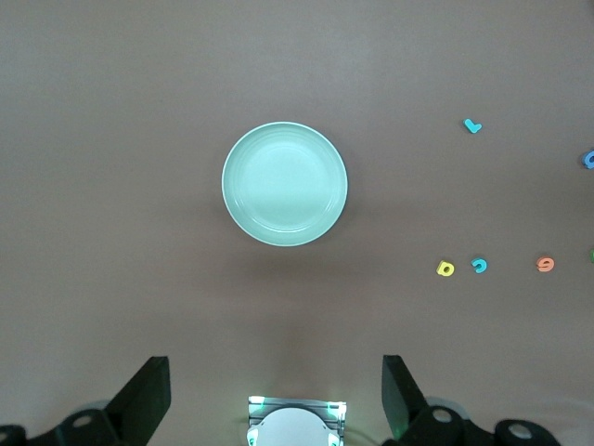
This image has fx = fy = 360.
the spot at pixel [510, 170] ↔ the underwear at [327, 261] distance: Not in the image
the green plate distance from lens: 23.1 in
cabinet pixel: No cabinet visible
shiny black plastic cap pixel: Shiny black plastic cap not found
